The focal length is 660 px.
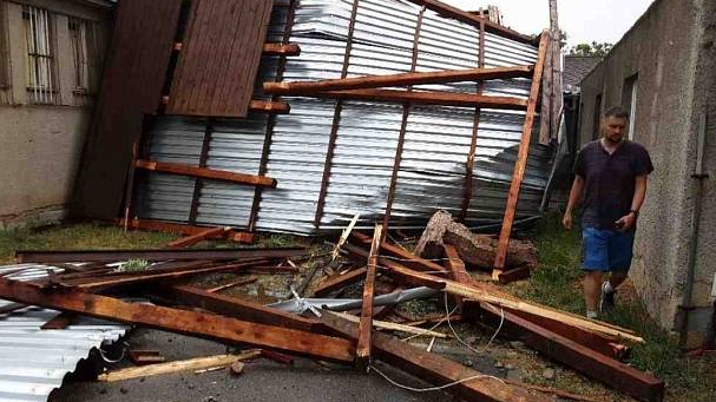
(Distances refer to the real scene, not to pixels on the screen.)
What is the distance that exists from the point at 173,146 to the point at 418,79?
3512 millimetres

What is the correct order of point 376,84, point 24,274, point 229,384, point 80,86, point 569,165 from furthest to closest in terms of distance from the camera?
point 569,165, point 80,86, point 376,84, point 24,274, point 229,384

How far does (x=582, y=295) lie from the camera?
615cm

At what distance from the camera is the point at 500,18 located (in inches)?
415

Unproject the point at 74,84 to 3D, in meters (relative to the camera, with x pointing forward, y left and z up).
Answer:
(9.78, 4.21, 1.74)

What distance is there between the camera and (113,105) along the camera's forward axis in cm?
951

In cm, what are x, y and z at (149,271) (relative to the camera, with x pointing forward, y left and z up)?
(589, 187, -63)

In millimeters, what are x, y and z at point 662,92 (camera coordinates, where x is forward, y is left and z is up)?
(5655, -2628, 937)

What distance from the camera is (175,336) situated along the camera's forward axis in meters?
5.09

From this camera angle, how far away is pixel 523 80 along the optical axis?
29.0 ft

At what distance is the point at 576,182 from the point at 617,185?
40cm

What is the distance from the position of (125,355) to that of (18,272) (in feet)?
6.11

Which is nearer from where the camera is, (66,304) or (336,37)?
(66,304)

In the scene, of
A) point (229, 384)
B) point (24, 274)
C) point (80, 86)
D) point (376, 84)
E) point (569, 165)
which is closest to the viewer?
point (229, 384)

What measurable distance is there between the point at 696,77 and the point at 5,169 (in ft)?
26.3

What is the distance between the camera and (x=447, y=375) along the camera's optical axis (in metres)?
3.91

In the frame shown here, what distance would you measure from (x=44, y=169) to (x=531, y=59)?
23.2 ft

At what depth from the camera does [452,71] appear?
8485mm

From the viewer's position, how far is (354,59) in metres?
8.94

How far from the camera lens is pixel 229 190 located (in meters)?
8.89

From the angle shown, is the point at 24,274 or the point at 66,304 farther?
the point at 24,274

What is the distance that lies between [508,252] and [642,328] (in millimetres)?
2444

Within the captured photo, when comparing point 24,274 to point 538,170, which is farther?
point 538,170
